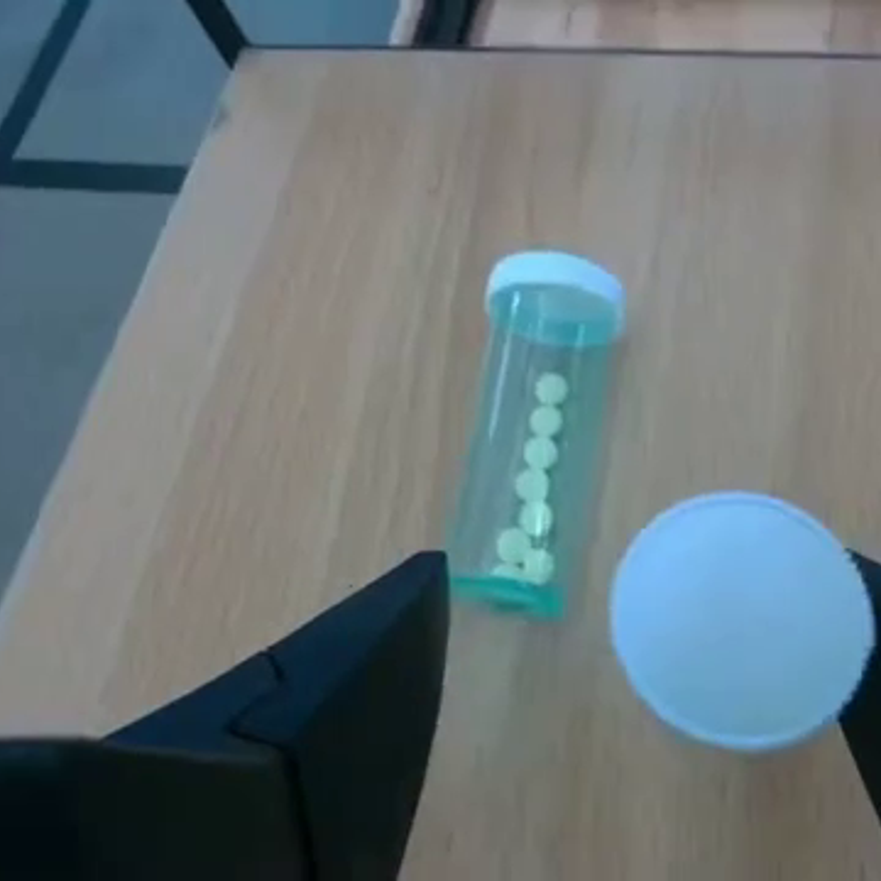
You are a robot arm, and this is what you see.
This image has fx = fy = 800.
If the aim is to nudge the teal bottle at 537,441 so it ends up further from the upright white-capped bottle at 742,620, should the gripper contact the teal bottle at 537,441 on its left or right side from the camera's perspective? right
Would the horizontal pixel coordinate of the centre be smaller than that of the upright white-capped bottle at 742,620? yes
